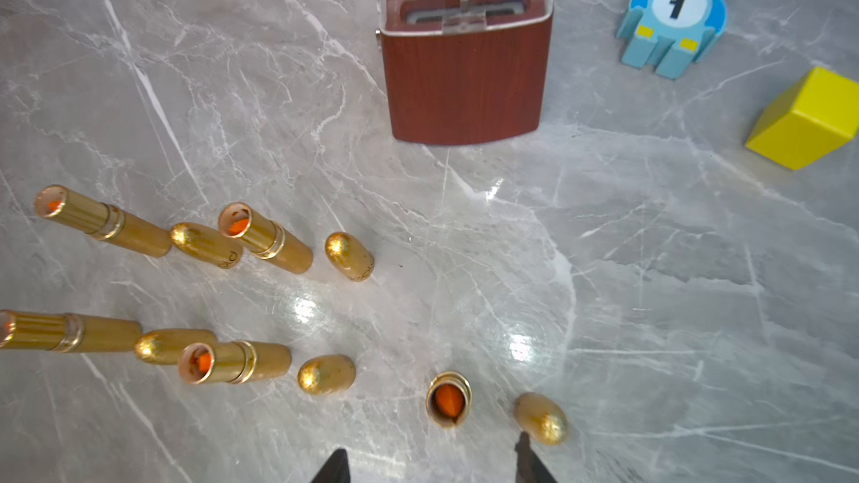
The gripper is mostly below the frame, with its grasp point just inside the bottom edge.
- In this image, is the yellow cube near (812,117) less than 20 inches from the tips of the fingers? True or false?
- True.
- From the camera, how far is the uncapped gold metal lipstick tube near (448,400)?
- 4.9 inches, roughly.
- Would you need to slide right to line up with the blue owl-shaped block near (671,30)? True or false?
- True.
- the loose gold cap near (348,258) less than 3 inches from the end effector fingertips
True or false?
- False.
- Estimate how far the reddish-brown wooden metronome near (466,84) sits to the left or right of the gripper tips.
- Best guess: 0.6 inches right.
- How far is the reddish-brown wooden metronome near (466,84) displaced vertically from the end effector's aim, in the end effector frame?
- Roughly 3.9 inches up.
- Along the approach direction, how far must the gripper still advance to reach the reddish-brown wooden metronome near (466,84)?
- About 5.5 inches along the axis.
- How far do the fingertips need to slide left or right to match up with the uncapped gold metal lipstick tube near (448,400)?
- Maybe 0.2 inches right.
